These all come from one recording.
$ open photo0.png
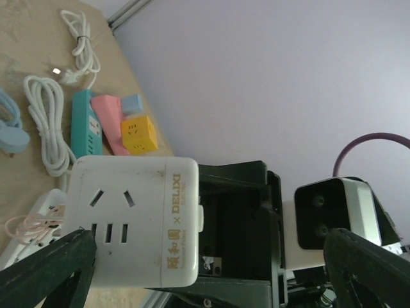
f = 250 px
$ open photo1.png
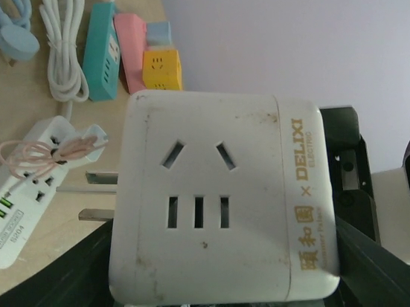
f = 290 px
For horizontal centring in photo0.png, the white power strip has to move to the right.
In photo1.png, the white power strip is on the left.
